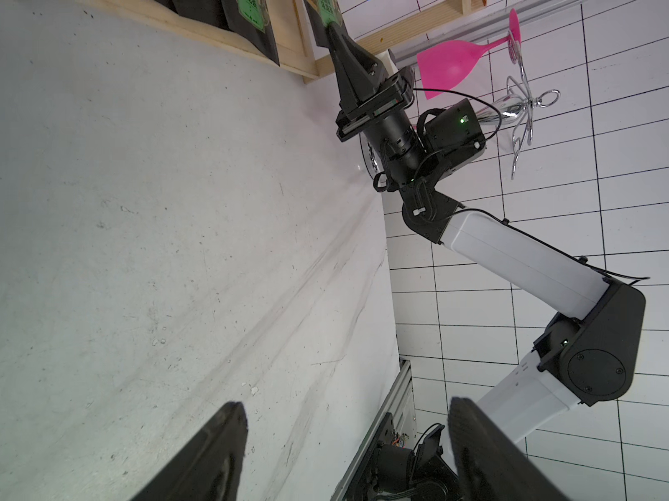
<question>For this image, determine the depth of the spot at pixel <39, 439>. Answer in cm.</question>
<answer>The depth is 14.0cm.</answer>
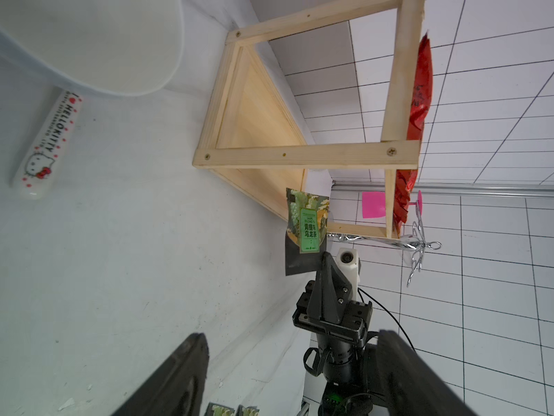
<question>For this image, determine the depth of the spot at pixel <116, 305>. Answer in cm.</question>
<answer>The depth is 20.7cm.</answer>
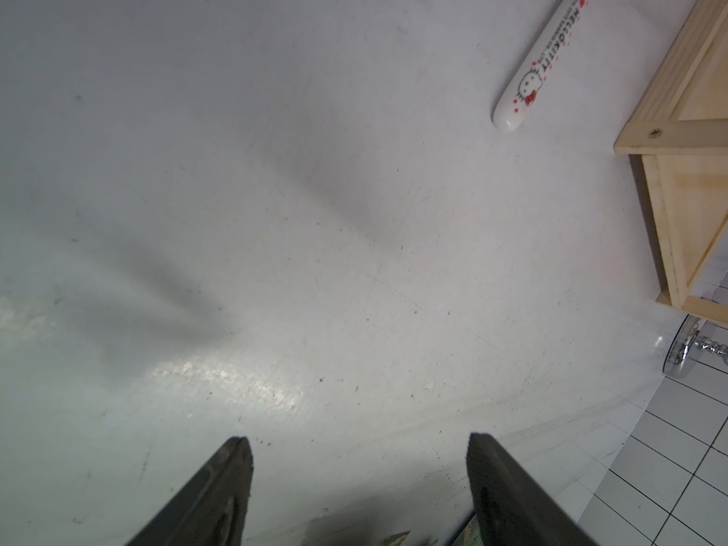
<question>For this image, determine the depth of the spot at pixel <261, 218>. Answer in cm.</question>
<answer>The depth is 11.1cm.</answer>
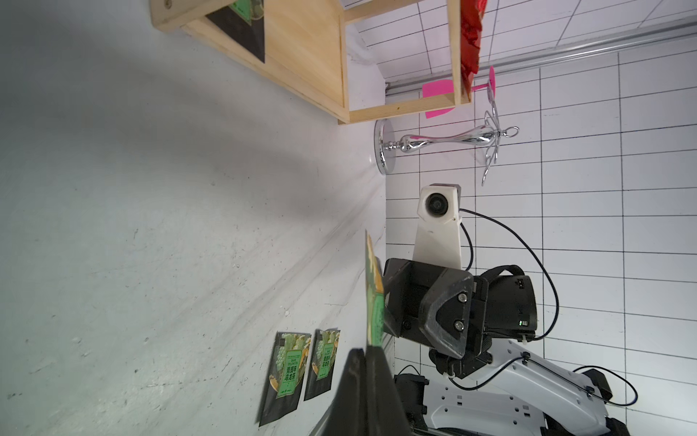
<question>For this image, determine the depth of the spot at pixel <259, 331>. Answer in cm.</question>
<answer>The depth is 27.9cm.</answer>
